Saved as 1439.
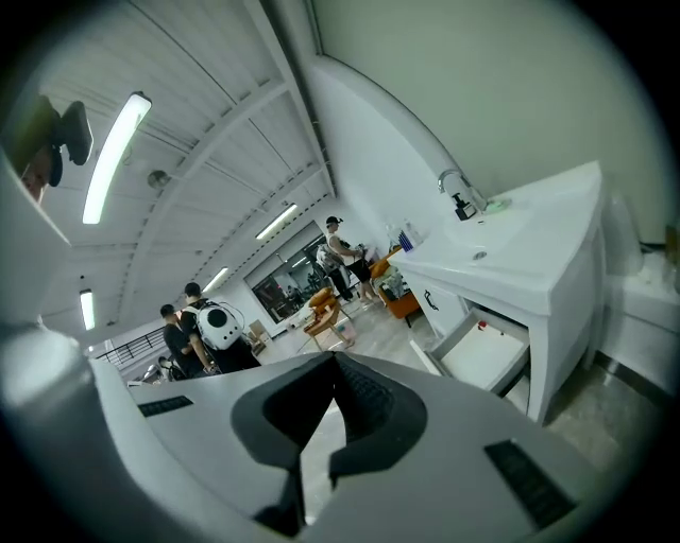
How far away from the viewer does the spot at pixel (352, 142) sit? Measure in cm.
136cm

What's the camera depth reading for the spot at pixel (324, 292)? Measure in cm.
237cm

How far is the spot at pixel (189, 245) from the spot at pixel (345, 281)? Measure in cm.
297cm

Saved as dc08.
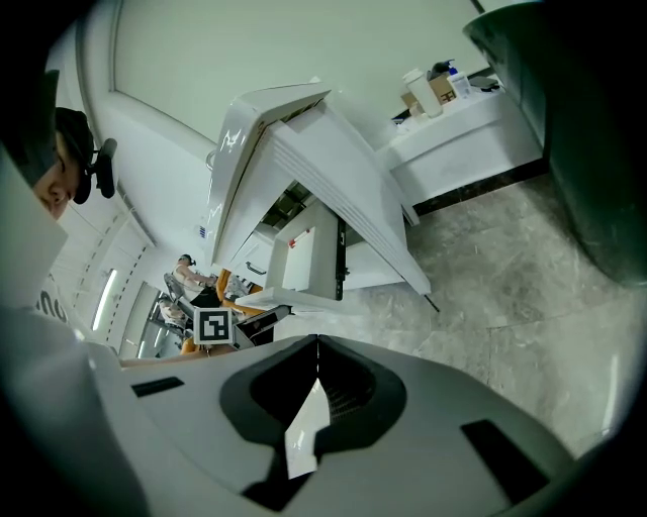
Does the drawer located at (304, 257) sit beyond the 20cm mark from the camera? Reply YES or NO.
YES

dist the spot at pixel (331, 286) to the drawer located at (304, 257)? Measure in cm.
17cm

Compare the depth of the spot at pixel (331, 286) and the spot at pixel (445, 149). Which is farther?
the spot at pixel (445, 149)

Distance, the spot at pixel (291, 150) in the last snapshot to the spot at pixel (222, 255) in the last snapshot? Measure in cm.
69cm

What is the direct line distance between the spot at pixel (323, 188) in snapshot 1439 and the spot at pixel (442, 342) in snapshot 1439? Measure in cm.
407cm

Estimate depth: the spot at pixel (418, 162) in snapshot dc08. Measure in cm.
52cm

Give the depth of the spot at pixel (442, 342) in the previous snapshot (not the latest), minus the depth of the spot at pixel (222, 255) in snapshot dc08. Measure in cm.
-24cm

